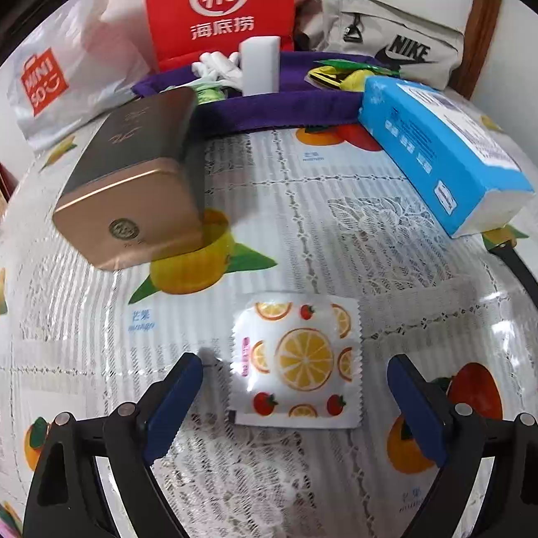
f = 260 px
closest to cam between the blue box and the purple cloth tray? blue box
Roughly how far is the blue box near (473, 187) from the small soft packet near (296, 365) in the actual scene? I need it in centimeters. 14.5
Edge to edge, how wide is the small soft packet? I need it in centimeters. 6.3
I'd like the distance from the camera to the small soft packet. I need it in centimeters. 11.7
